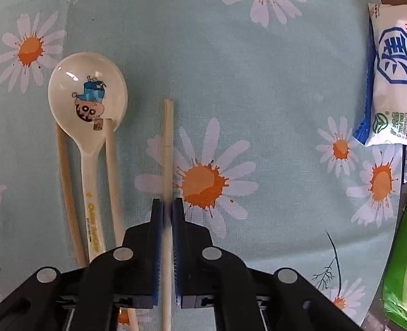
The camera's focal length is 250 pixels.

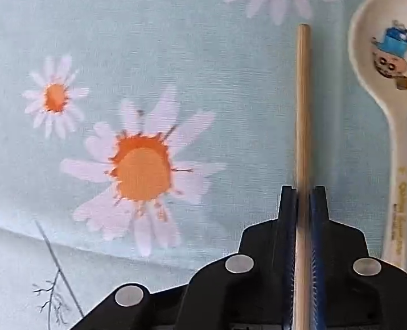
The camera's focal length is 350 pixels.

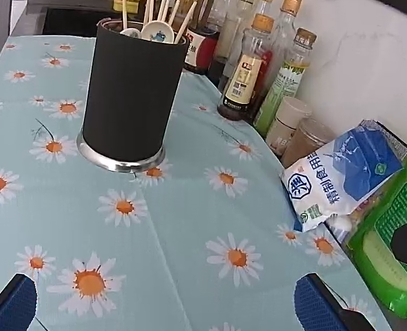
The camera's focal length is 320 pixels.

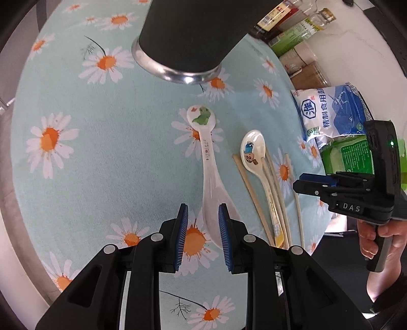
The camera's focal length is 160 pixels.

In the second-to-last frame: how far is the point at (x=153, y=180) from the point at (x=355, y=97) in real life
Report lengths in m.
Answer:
0.334 metres
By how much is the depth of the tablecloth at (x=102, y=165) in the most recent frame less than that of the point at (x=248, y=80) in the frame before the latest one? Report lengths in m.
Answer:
0.447 metres
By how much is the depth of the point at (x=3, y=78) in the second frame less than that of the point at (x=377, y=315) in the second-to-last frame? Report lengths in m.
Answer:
0.165 metres
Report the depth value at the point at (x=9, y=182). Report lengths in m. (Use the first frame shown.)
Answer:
0.107 metres
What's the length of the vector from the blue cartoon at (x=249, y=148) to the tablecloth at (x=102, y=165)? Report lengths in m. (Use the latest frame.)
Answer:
0.150 metres
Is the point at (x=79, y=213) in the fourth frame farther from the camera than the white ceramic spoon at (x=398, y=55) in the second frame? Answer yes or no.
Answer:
no
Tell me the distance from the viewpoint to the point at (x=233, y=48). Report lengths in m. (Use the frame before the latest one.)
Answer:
0.648 metres
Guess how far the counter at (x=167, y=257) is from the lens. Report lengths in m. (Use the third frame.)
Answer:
0.306 metres
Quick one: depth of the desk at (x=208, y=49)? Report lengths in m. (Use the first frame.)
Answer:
0.114 metres
